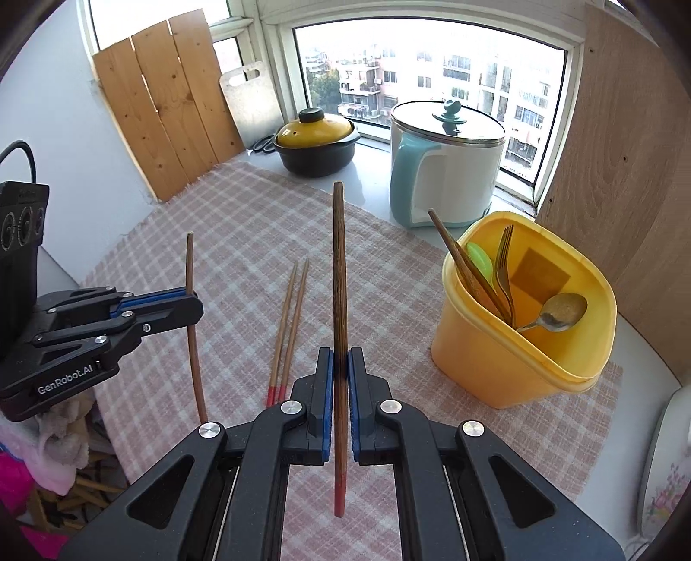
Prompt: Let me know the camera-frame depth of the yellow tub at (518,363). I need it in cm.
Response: Looks like 13.6 cm.

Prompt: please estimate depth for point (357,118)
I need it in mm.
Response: 586 mm or so.

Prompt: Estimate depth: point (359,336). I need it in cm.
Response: About 29.1 cm.

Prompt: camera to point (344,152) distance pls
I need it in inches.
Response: Approximately 17.6 in.

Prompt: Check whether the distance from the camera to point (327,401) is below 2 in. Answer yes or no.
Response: No

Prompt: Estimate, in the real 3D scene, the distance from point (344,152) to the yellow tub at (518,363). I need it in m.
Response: My estimate is 0.443 m.

